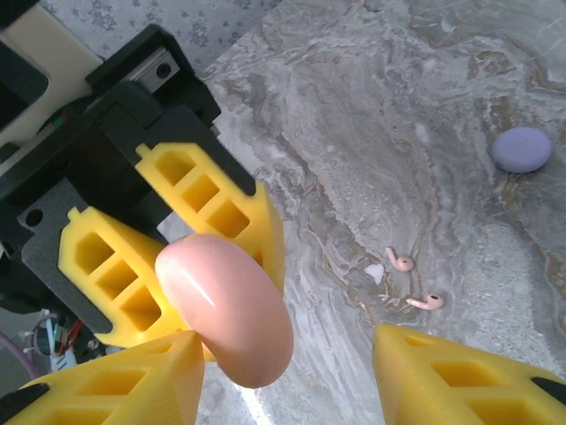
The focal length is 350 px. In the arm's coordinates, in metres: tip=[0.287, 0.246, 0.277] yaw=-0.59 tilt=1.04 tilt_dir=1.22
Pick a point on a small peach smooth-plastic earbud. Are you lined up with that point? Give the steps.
Small peach smooth-plastic earbud: at (401, 263)
Spot straight below the gripper: (288, 343)
Offset right in the image ≈ 0.023 m
Offset up in the image ≈ 0.117 m
Image right, in the arm's axes = (cos(yaw), sin(yaw)) = (cos(-0.59), sin(-0.59)) = (0.831, -0.556)
Image up, in the arm's axes = (-sin(yaw), cos(yaw)) = (0.556, 0.831)
Move = offset right * image right + offset up * image up = 0.023 * (0.831, -0.556) + 0.117 * (0.556, 0.831) = (0.084, 0.084) m
New position = tip + move = (0.287, 0.246) + (0.084, 0.084) = (0.371, 0.330) m
Distance to move = sqrt(0.084^2 + 0.084^2) = 0.119 m
Lined up (within 0.02 m)? 0.119 >= 0.02, so no
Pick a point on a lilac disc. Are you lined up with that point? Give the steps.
Lilac disc: at (522, 150)
Spot straight below the gripper: (288, 343)
Offset right in the image ≈ 0.156 m
Offset up in the image ≈ 0.207 m
Image right, in the arm's axes = (cos(yaw), sin(yaw)) = (cos(-0.59), sin(-0.59)) = (0.831, -0.556)
Image up, in the arm's axes = (-sin(yaw), cos(yaw)) = (0.556, 0.831)
Move = offset right * image right + offset up * image up = 0.156 * (0.831, -0.556) + 0.207 * (0.556, 0.831) = (0.245, 0.085) m
New position = tip + move = (0.287, 0.246) + (0.245, 0.085) = (0.532, 0.331) m
Distance to move = sqrt(0.245^2 + 0.085^2) = 0.259 m
Lined up (within 0.02 m)? 0.259 >= 0.02, so no
